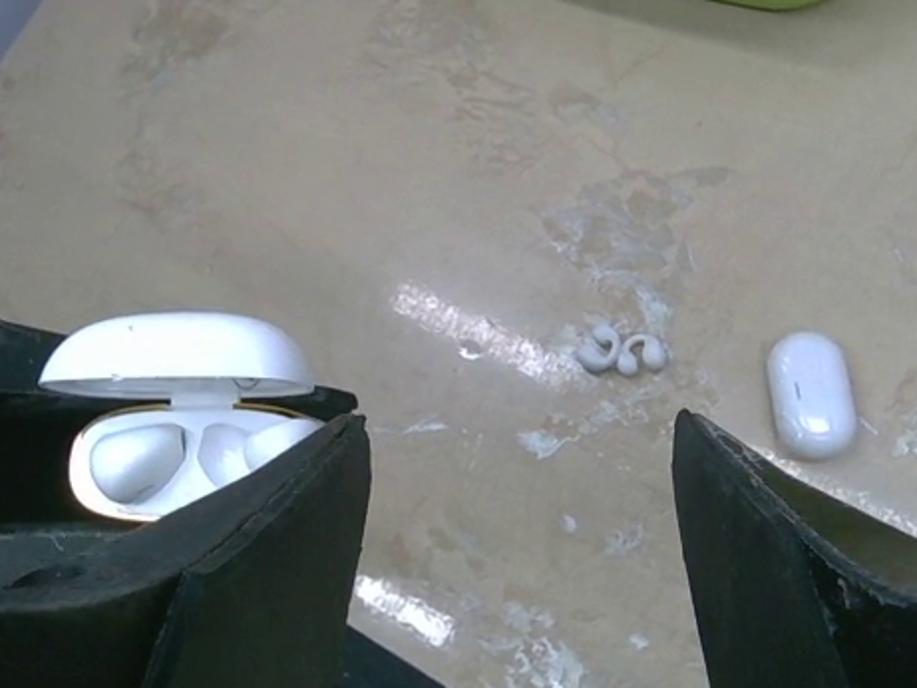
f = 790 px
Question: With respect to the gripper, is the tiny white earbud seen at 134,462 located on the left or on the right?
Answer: Left

